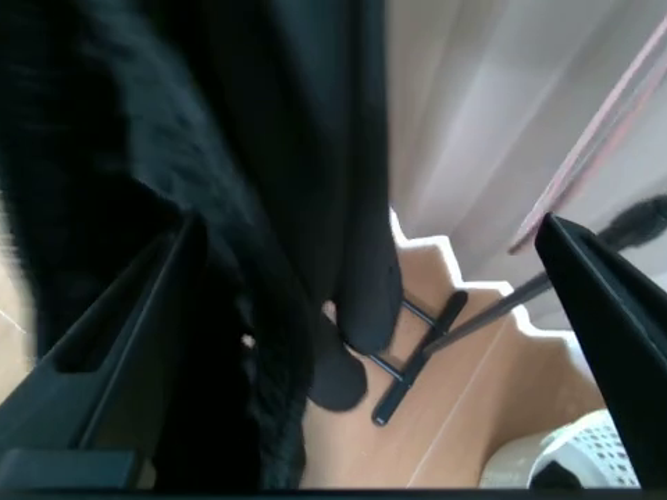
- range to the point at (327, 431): 106cm
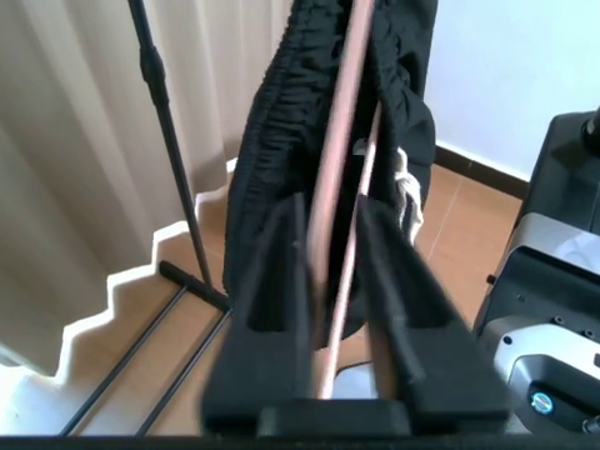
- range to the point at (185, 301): 125cm
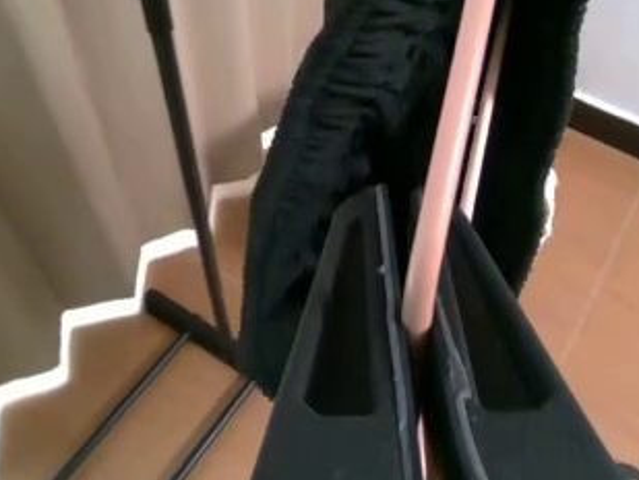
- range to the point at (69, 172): 101cm
